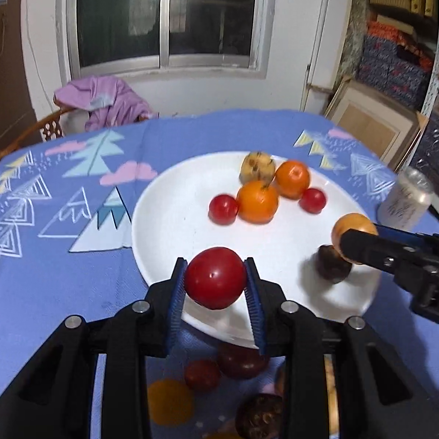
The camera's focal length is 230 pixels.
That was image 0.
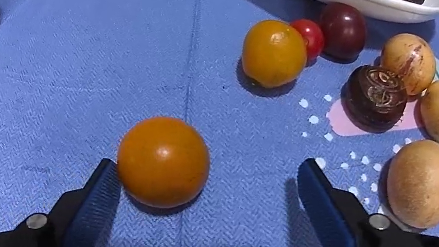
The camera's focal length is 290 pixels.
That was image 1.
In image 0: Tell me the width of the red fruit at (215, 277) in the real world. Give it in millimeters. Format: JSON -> {"result_mm": 30}
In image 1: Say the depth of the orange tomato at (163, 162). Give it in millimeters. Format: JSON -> {"result_mm": 101}
